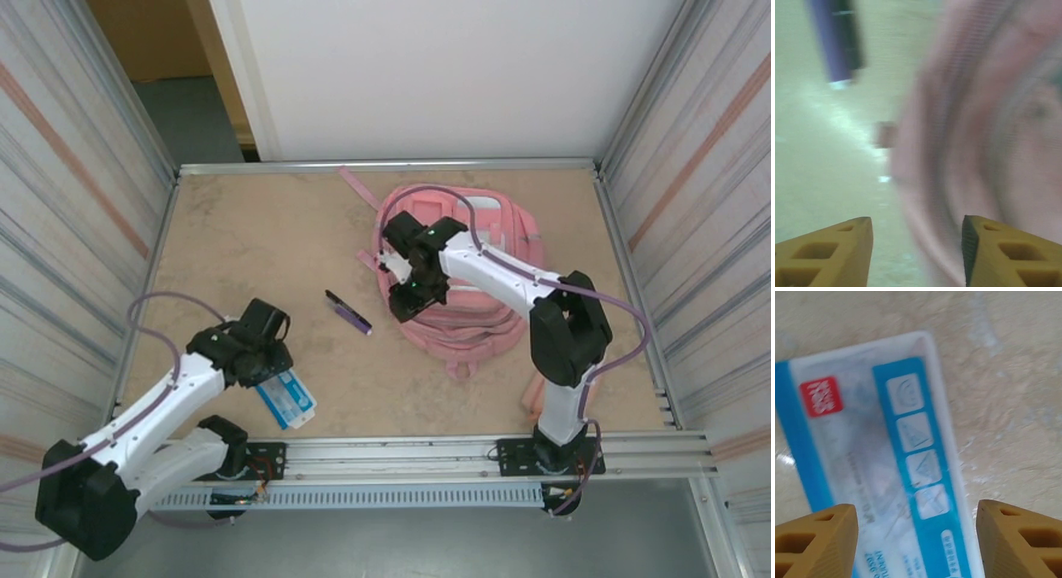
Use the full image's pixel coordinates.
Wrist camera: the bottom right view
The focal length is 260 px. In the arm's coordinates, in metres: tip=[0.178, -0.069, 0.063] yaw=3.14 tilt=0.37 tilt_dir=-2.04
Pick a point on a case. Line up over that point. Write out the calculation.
Case: at (869, 453)
Going straight down, the gripper lands at: (901, 471)
Gap right in the picture: about -0.017 m
Gap up in the picture: about 0.011 m
Picture right, in the arm's axes = (cos(yaw), sin(yaw)) = (cos(3.14), sin(3.14)) = (-1.000, 0.002)
Picture up, in the arm's axes = (-sin(yaw), cos(yaw)) = (-0.002, -1.000)
Move = gap right * picture right + gap up * picture up = -0.017 * (-1.000, 0.002) + 0.011 * (-0.002, -1.000) = (0.017, -0.011) m
New position = tip + move = (0.178, -0.069) + (0.017, -0.011) = (0.195, -0.080) m
Distance to move = sqrt(0.017^2 + (-0.011)^2) = 0.02025 m
Lined up to begin with (within 0.02 m)? 0.02025 >= 0.02, so no
